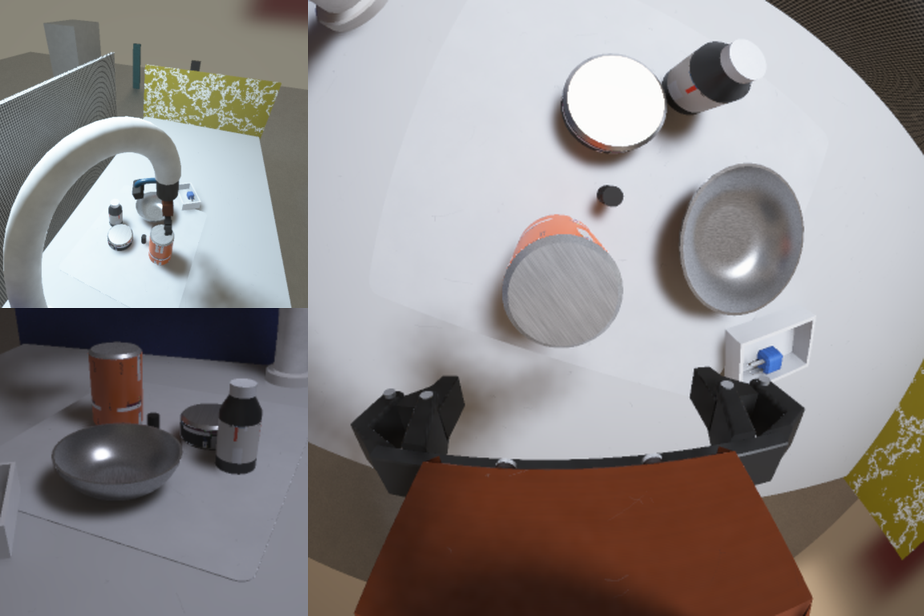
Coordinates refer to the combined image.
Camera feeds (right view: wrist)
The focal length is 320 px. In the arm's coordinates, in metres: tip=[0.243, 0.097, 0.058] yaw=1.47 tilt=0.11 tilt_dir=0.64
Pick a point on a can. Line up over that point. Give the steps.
Can: at (561, 283)
Where the gripper would land: (564, 305)
Gap right in the picture ~ -0.001 m
Gap up in the picture ~ 0.014 m
Picture right, in the arm's axes = (cos(yaw), sin(yaw)) = (cos(1.47), sin(1.47)) = (0.101, 0.995)
Picture up, in the arm's axes = (-sin(yaw), cos(yaw)) = (-0.995, 0.101)
Move = gap right * picture right + gap up * picture up = -0.001 * (0.101, 0.995) + 0.014 * (-0.995, 0.101) = (-0.014, 0.000) m
Goal = tip + move = (0.243, 0.097) + (-0.014, 0.000) = (0.229, 0.097) m
Distance to move = sqrt((-0.014)**2 + 0.000**2) = 0.014 m
Lined up before moving (within 0.02 m)? 0.014 < 0.02, so yes
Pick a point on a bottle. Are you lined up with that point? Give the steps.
Bottle: at (712, 76)
Where the gripper would land: (564, 305)
Gap right in the picture ~ 0.110 m
Gap up in the picture ~ 0.150 m
Picture right, in the arm's axes = (cos(yaw), sin(yaw)) = (cos(1.47), sin(1.47)) = (0.101, 0.995)
Picture up, in the arm's axes = (-sin(yaw), cos(yaw)) = (-0.995, 0.101)
Move = gap right * picture right + gap up * picture up = 0.110 * (0.101, 0.995) + 0.150 * (-0.995, 0.101) = (-0.138, 0.125) m
Goal = tip + move = (0.243, 0.097) + (-0.138, 0.125) = (0.105, 0.222) m
Distance to move = sqrt((-0.138)**2 + 0.125**2) = 0.186 m
Lined up (within 0.02 m)? 0.186 >= 0.02, so no
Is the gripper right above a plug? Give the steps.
Plug: at (767, 361)
Where the gripper would land: (564, 305)
Gap right in the picture ~ 0.241 m
Gap up in the picture ~ -0.124 m
Picture right, in the arm's axes = (cos(yaw), sin(yaw)) = (cos(1.47), sin(1.47)) = (0.101, 0.995)
Picture up, in the arm's axes = (-sin(yaw), cos(yaw)) = (-0.995, 0.101)
Move = gap right * picture right + gap up * picture up = 0.241 * (0.101, 0.995) + (-0.124) * (-0.995, 0.101) = (0.148, 0.227) m
Goal = tip + move = (0.243, 0.097) + (0.148, 0.227) = (0.391, 0.324) m
Distance to move = sqrt(0.148**2 + 0.227**2) = 0.271 m
Lined up (within 0.02 m)? 0.271 >= 0.02, so no
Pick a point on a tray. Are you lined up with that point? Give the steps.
Tray: at (766, 328)
Where the gripper would land: (564, 305)
Gap right in the picture ~ 0.228 m
Gap up in the picture ~ -0.080 m
Picture right, in the arm's axes = (cos(yaw), sin(yaw)) = (cos(1.47), sin(1.47)) = (0.101, 0.995)
Picture up, in the arm's axes = (-sin(yaw), cos(yaw)) = (-0.995, 0.101)
Move = gap right * picture right + gap up * picture up = 0.228 * (0.101, 0.995) + (-0.080) * (-0.995, 0.101) = (0.103, 0.219) m
Goal = tip + move = (0.243, 0.097) + (0.103, 0.219) = (0.346, 0.316) m
Distance to move = sqrt(0.103**2 + 0.219**2) = 0.242 m
Lined up (within 0.02 m)? 0.242 >= 0.02, so no
